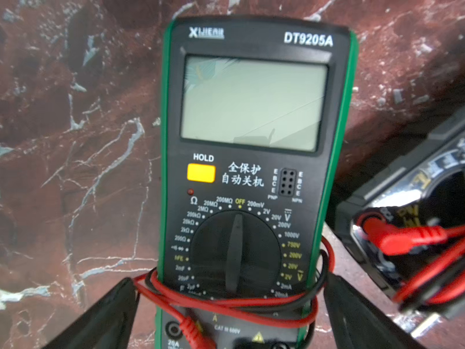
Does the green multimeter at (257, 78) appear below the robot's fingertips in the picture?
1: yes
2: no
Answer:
2
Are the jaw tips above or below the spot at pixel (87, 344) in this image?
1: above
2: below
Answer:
1
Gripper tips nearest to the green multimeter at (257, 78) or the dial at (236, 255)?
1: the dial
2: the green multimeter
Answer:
1
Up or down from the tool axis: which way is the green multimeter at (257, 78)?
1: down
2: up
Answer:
2
